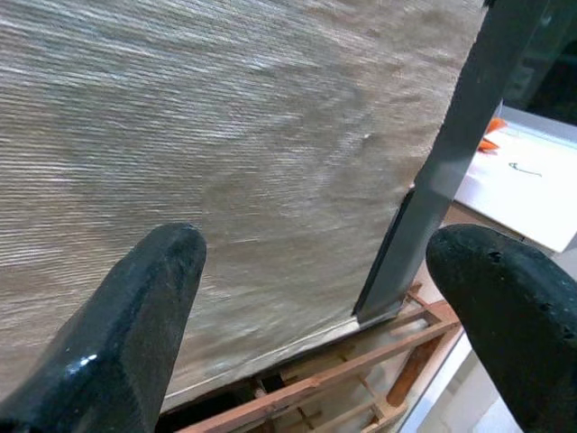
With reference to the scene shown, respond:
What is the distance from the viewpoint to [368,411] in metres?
0.533

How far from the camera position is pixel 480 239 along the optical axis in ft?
0.268

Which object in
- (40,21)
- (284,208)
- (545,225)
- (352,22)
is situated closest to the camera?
(40,21)

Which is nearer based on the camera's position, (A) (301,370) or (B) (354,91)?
(B) (354,91)

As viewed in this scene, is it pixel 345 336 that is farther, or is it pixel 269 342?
pixel 345 336

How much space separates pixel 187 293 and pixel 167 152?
7.9cm

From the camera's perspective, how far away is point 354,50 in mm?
178

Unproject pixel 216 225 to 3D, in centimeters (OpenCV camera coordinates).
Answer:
(-3.5, 0.6, 17.8)

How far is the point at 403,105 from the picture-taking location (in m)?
0.216

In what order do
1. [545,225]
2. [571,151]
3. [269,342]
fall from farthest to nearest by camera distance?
[571,151] → [545,225] → [269,342]

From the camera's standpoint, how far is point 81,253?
0.147 m

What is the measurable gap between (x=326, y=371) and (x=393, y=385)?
28.2 centimetres

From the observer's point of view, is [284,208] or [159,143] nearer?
[159,143]

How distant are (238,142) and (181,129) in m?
0.027

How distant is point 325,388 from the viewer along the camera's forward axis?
1.036 ft

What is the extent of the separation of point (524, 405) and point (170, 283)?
0.242 ft

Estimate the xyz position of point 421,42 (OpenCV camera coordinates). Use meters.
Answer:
(0.075, -0.095, 0.201)

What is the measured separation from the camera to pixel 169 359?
7.6 cm

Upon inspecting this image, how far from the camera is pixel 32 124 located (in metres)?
0.119

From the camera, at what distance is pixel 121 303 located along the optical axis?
61 millimetres

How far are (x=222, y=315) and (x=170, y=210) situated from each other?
0.081 meters

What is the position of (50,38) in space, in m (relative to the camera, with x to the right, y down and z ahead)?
(-0.073, -0.054, 0.112)

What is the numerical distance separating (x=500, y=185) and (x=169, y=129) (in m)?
0.402
